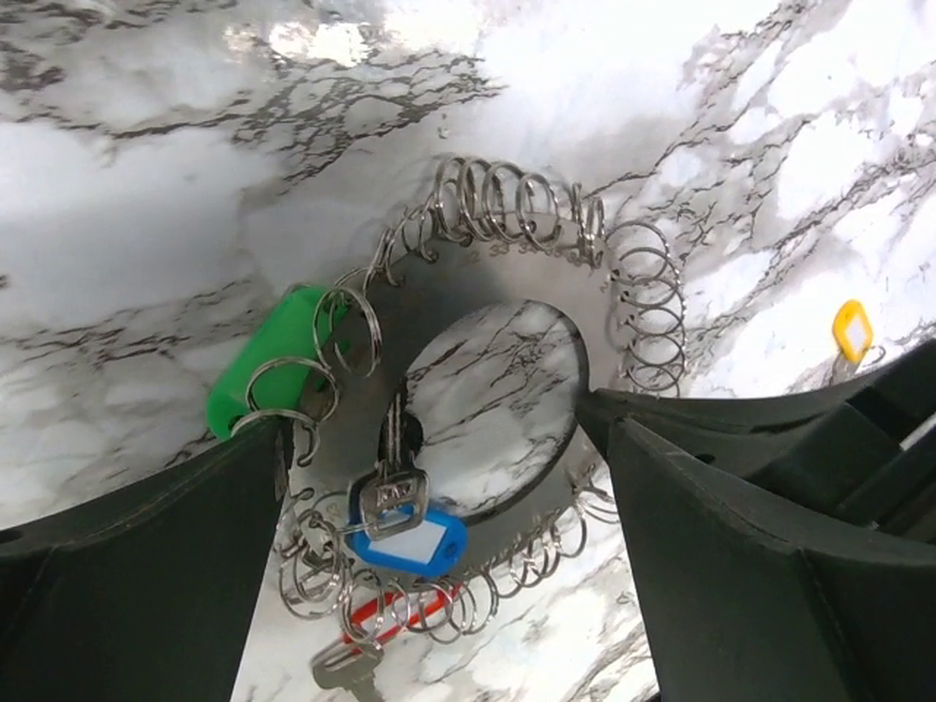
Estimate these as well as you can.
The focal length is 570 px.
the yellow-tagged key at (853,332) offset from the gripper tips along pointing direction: 13.6 centimetres.
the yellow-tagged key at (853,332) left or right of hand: Right.
